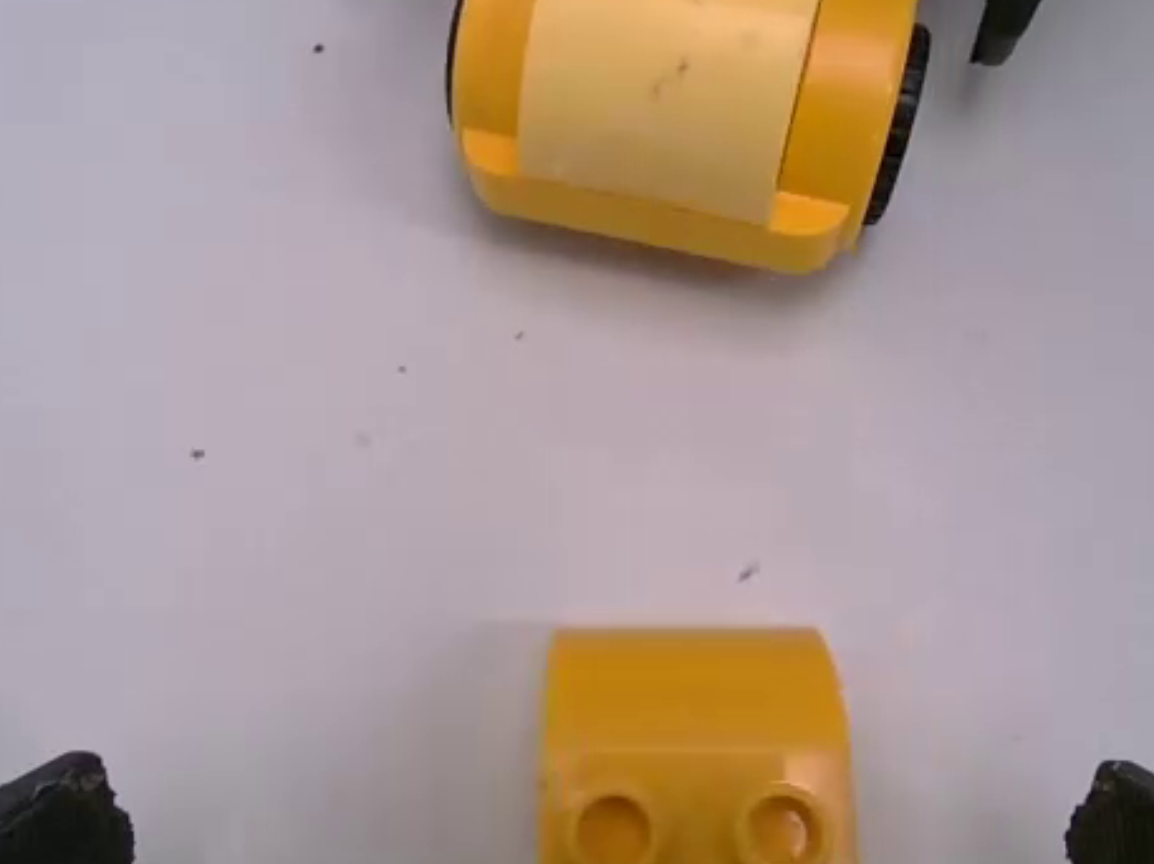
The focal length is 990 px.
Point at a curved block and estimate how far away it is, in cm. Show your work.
Location: (693, 713)
Edge pixels: (536, 841), (857, 841)
Span in pixels = 857 − 536 = 321 px
True span ≈ 3.2 cm
Depth = focal length × true span / span in pixels = 990 × 3.2 / 321 = 9.9 cm
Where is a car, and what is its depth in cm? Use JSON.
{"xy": [683, 72], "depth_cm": 11.5}
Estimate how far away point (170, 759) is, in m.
0.122
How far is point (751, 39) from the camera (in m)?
0.114
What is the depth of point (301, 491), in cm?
13.4
